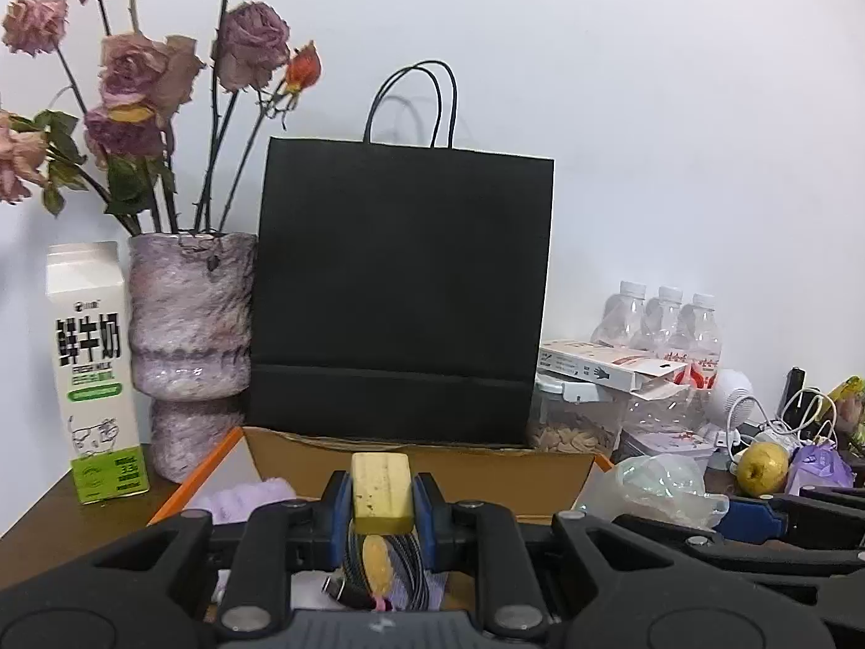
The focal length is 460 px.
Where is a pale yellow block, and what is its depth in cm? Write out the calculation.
Location: (380, 475)
Edge pixels: (381, 452), (383, 534)
Span in pixels = √((383 − 381)² + (534 − 452)²) = 82 px
Physical span ≈ 2.5 cm
Distance from the camera = focal length × physical span ÷ span in pixels = 460 × 2.5 ÷ 82 = 14.0 cm
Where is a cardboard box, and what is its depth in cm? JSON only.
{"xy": [618, 368], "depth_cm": 38.4}
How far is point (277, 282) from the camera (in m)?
0.382
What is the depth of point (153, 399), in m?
0.415
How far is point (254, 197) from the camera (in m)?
0.462
